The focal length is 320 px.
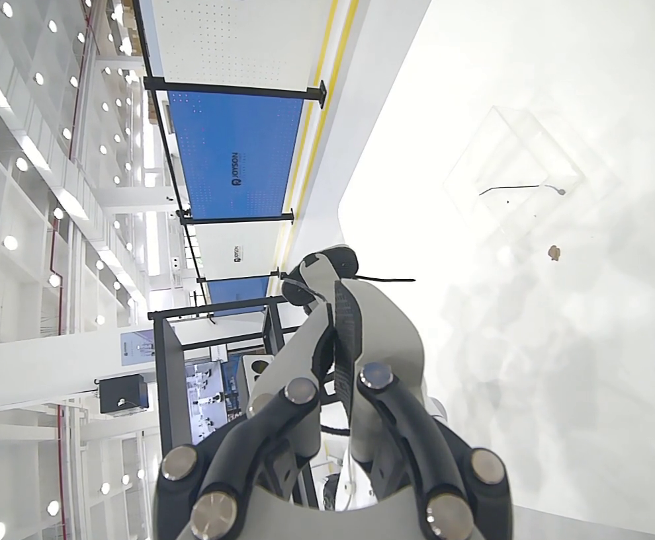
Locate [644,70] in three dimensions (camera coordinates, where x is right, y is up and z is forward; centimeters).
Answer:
(22.3, 14.2, 19.7)

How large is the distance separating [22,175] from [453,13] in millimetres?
4860

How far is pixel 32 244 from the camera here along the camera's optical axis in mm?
3558

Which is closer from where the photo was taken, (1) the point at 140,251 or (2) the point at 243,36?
(2) the point at 243,36

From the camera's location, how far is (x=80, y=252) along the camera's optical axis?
4.054 metres

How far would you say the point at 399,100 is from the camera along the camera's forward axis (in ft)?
1.688

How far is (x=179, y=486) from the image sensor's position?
65mm

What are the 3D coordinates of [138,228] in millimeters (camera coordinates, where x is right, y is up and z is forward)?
(-2868, 611, 4992)

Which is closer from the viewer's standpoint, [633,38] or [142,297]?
[633,38]

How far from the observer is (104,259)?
4.523 m

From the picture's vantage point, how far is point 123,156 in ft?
16.609

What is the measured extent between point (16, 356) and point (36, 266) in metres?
1.549

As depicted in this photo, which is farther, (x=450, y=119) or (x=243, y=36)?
(x=243, y=36)

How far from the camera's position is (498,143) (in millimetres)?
330

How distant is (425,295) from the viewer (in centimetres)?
49.2

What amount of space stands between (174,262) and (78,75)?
2909 mm

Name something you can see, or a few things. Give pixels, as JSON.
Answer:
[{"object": "flat clear plastic sheet", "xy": [526, 134]}, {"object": "thin dark wire-like strand", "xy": [523, 186]}]

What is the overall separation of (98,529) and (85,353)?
2.357 m
